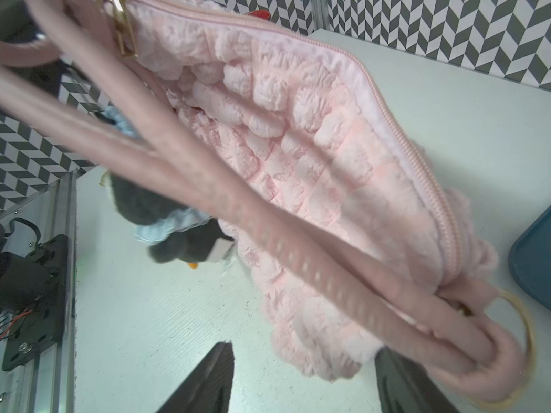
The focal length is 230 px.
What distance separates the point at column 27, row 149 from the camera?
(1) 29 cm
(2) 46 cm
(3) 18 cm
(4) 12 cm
2
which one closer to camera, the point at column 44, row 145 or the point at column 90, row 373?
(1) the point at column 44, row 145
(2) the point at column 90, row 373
2
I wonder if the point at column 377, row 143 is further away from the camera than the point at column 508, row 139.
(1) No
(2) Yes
1
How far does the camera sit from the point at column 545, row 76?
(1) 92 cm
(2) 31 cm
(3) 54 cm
2
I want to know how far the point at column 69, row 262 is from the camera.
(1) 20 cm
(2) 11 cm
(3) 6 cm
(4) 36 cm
4
